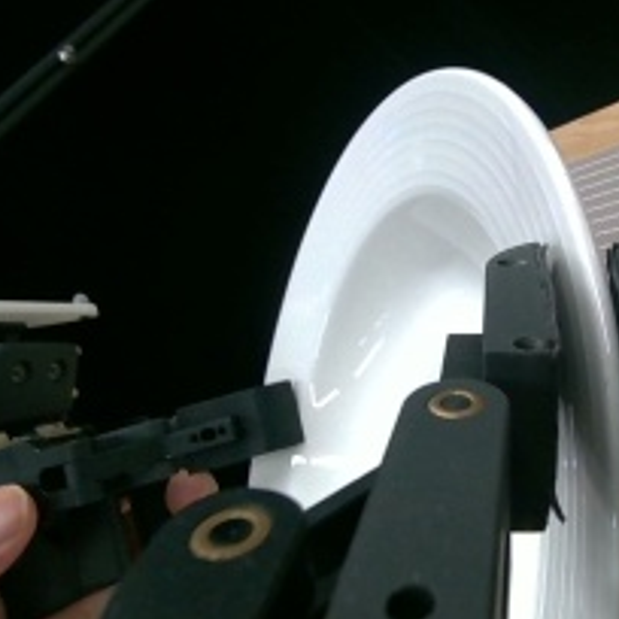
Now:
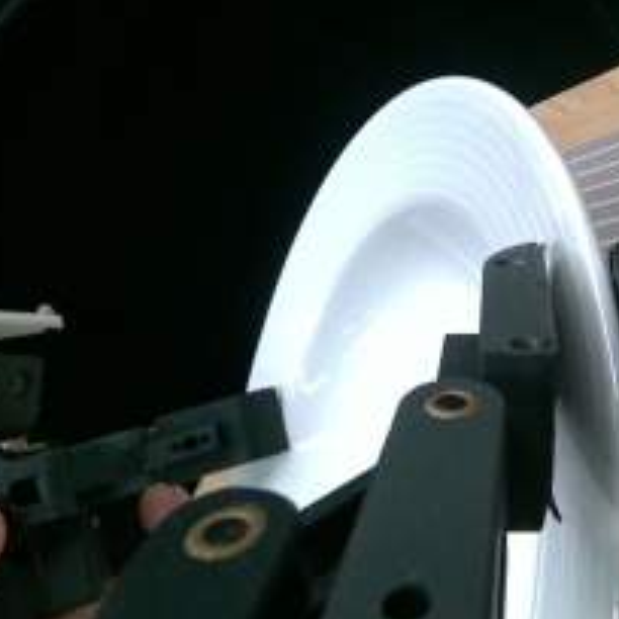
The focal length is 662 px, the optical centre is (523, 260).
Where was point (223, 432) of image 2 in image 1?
moved
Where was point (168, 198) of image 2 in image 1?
[244, 191]
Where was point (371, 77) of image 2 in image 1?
hidden
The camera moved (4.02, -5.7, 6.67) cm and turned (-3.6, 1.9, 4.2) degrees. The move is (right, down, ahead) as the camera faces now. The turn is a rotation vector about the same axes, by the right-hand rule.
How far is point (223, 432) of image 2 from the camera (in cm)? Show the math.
Match in image 1: it moved, so can't triangulate
Depth by eye ≈ 22.1 cm
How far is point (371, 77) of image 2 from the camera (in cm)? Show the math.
Match in image 1: hidden, so can't triangulate
Depth by eye ≈ 134.6 cm
